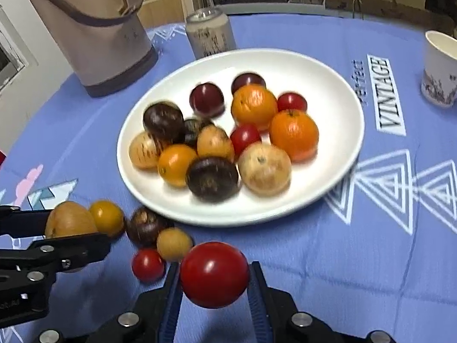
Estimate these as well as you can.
1. Towing the red tomato seen at (214, 272) and the dark purple fruit seen at (207, 100) away from the lens together, is the red tomato seen at (214, 272) the trailing one?
yes
2. If the red tomato seen at (214, 272) and the dark purple fruit seen at (207, 100) were towed in a line straight toward the camera, would the red tomato seen at (214, 272) be in front?
yes
